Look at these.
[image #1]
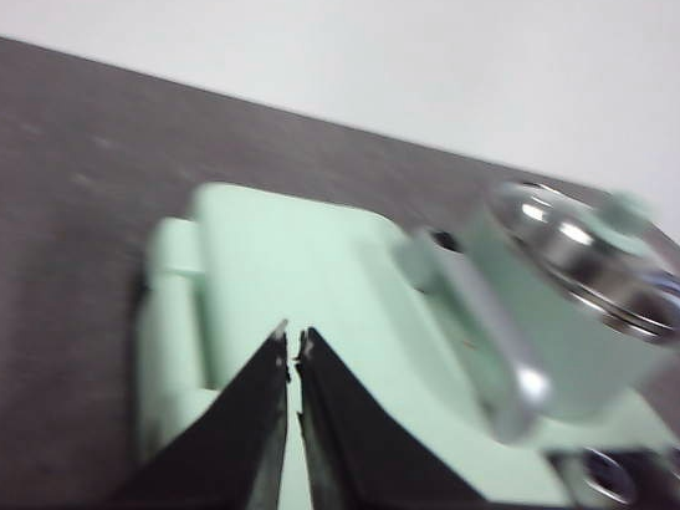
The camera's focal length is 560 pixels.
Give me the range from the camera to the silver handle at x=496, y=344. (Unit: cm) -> 29.1
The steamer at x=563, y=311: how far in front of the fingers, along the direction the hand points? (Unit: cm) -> 18.4
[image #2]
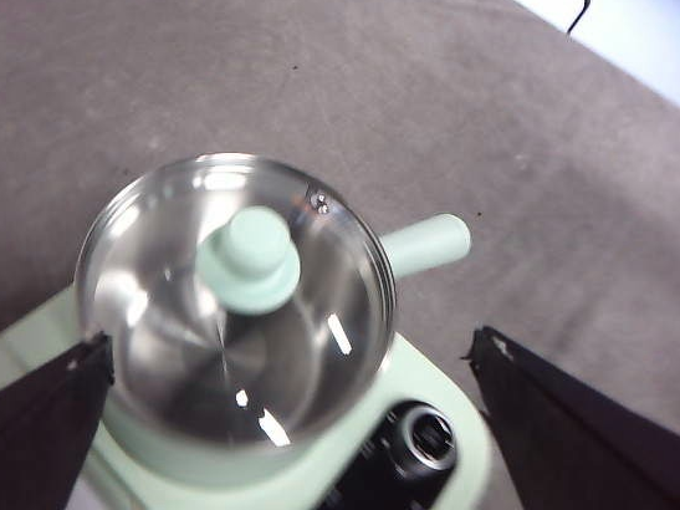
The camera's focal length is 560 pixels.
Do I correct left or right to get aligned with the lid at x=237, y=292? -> left
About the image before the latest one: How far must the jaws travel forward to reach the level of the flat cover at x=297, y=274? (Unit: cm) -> 19.3
